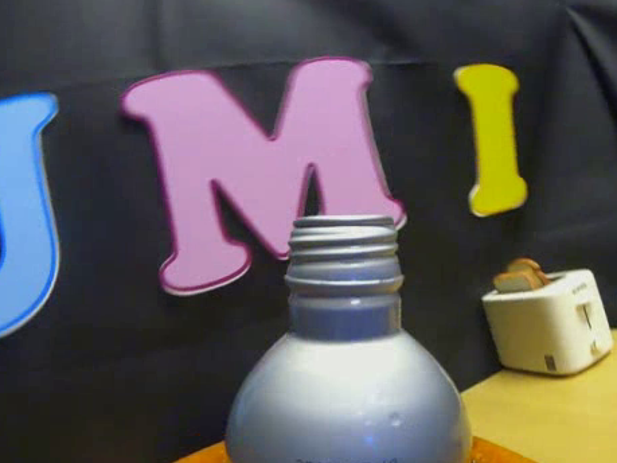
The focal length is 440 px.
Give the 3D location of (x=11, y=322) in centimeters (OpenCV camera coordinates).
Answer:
(-30.2, 10.0, 34.9)

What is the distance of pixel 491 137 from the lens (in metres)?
0.59

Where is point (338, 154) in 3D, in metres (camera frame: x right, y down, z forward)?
(0.033, -0.102, 0.489)

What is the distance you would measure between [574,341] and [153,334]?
539 millimetres

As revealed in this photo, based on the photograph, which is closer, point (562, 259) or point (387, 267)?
point (387, 267)

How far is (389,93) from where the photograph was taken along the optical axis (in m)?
0.54

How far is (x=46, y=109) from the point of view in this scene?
0.37 metres

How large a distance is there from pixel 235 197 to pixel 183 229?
0.07 m

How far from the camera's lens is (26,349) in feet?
1.15

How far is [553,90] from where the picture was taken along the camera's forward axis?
0.62 meters

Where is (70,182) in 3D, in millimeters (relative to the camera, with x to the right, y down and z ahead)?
(-241, -56, 384)

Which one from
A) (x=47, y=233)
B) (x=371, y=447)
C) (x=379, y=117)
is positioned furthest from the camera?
(x=379, y=117)

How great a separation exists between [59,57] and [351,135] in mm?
358

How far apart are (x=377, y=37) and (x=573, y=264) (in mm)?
495

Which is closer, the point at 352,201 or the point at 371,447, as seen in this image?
the point at 371,447

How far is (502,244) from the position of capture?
610 millimetres

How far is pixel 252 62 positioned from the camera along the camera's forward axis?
1.519 feet

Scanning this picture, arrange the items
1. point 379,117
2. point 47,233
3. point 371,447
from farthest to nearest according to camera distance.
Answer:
point 379,117, point 47,233, point 371,447

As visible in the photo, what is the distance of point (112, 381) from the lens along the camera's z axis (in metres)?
0.38

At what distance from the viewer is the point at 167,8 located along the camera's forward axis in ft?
1.40

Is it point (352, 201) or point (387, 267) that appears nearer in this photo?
point (387, 267)

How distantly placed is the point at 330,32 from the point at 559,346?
57.9 cm

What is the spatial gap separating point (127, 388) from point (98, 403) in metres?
0.04
